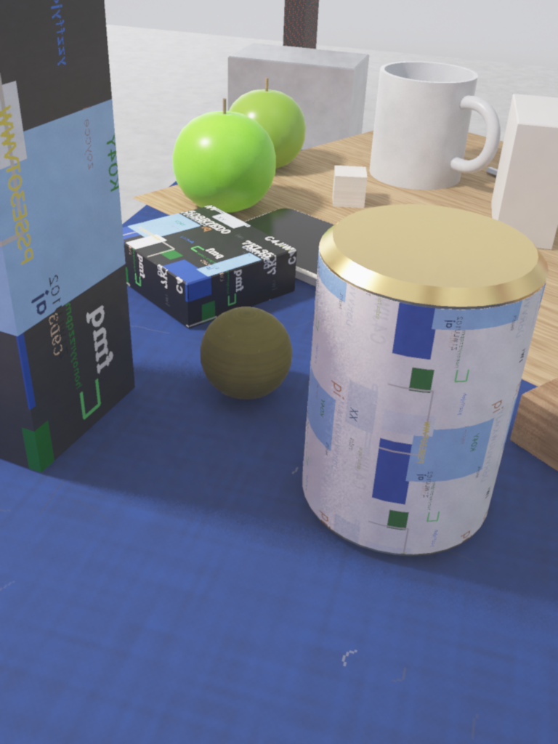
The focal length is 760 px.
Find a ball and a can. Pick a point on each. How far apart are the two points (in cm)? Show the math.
Ball: pixel (245, 353), depth ~ 33.2 cm
Can: pixel (415, 372), depth ~ 23.3 cm
Difference across the image ~ 5.7 cm
Depth difference = 33.2 - 23.3 = 9.9 cm
Distance = sqrt(difference across the image**2 + depth difference**2) = sqrt(5.7**2 + 9.9**2) = 11.4 cm
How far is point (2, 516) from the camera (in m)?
0.290
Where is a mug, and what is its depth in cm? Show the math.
Pixel: (428, 125)
Edge pixels: (375, 120), (500, 133)
Apparent span = sqrt((500 - 375)**2 + (133 - 120)**2) = 126 px
Physical span ~ 9.9 cm
Distance from the camera = focal length * physical span / apparent span = 760 * 9.9 / 126 = 59.7 cm
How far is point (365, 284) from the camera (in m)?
0.227
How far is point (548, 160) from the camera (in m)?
0.488
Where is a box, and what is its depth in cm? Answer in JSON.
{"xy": [205, 264], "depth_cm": 41.7}
